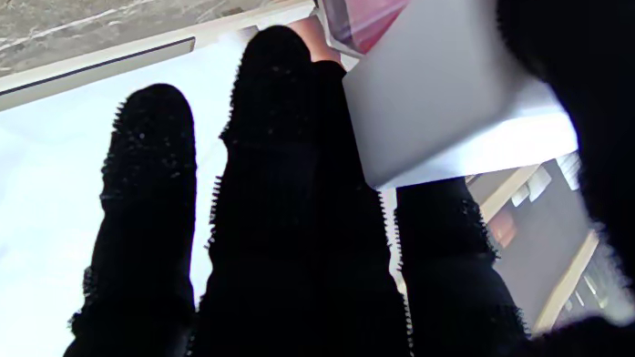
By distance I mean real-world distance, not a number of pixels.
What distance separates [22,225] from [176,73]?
242 mm

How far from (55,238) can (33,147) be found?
9.8 centimetres

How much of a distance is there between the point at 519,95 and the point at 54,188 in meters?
0.57

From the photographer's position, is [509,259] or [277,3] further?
[509,259]

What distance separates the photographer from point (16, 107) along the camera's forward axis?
1.808 feet

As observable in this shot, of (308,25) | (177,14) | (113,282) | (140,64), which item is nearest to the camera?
(113,282)

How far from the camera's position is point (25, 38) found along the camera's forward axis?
0.42 meters

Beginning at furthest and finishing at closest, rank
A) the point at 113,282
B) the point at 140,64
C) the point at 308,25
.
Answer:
1. the point at 308,25
2. the point at 140,64
3. the point at 113,282

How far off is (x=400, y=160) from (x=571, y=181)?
0.99m

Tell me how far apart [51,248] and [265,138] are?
20.30 inches

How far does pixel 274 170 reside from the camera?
9.3 cm

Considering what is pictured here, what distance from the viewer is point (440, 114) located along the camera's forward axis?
79 millimetres

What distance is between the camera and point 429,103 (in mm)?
81

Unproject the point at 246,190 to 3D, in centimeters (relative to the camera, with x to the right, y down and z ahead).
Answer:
(-1.2, 0.2, 9.2)

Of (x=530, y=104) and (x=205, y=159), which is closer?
(x=530, y=104)

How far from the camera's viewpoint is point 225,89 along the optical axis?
67.9 cm

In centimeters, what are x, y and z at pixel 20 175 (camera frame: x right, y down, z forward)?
(-29.8, -0.6, 53.8)

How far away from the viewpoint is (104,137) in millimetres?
589

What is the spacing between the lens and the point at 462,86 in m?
0.07

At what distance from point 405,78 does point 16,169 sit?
1.812 ft

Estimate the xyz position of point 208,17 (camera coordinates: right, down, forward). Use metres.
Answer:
(-0.124, -0.184, 0.567)

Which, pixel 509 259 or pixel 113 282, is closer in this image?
pixel 113 282

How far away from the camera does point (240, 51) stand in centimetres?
70.5
